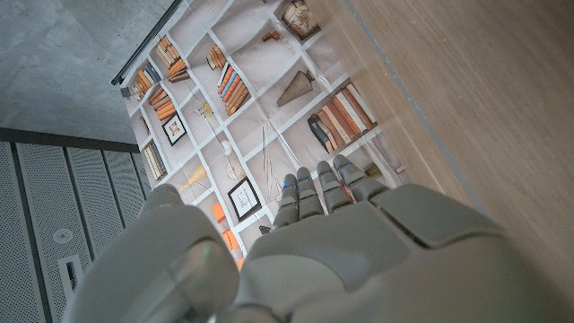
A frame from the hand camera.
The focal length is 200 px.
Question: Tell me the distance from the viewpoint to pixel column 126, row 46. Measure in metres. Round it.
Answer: About 1.01 m.

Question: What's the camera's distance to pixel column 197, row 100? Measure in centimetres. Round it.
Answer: About 79 cm.

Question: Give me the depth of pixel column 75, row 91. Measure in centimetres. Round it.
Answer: About 110 cm.

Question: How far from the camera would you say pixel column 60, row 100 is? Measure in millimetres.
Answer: About 1096 mm.

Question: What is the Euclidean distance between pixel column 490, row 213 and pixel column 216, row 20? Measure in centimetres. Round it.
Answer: About 93 cm.

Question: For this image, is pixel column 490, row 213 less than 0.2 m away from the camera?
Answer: Nope.

